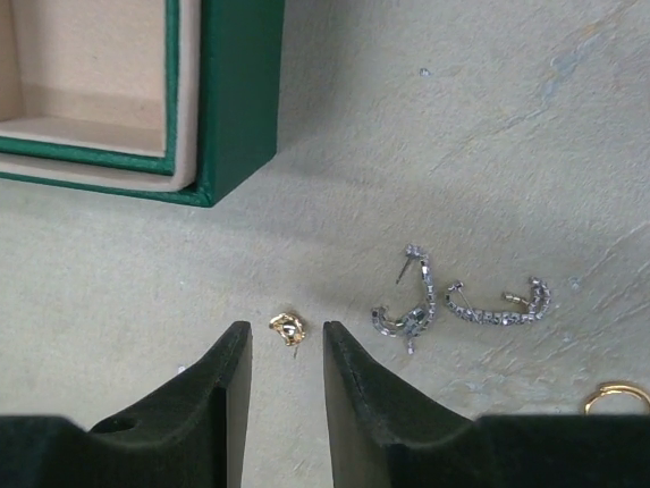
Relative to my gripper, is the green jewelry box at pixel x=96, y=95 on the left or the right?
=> Left.
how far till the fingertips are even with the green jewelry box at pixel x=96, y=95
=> 1 in.
